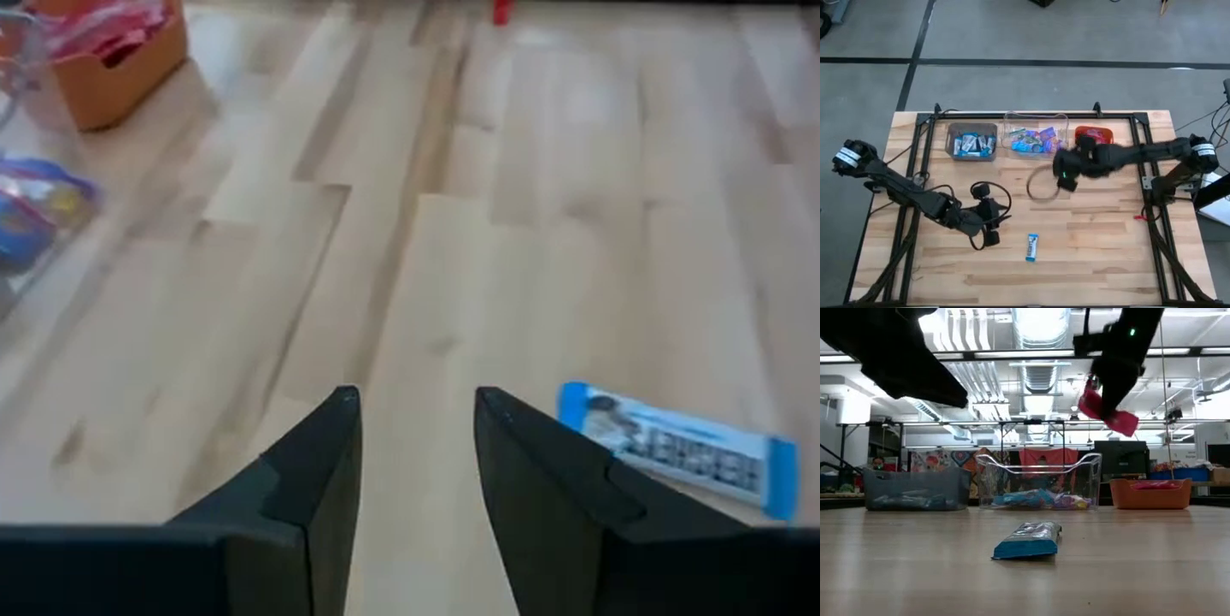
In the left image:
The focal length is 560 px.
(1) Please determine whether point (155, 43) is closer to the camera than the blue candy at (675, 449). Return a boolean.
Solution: False
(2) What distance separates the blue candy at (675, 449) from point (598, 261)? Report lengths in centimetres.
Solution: 11.4 centimetres
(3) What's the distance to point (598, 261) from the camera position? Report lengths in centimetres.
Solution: 30.9 centimetres
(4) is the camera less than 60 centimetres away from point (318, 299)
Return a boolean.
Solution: True
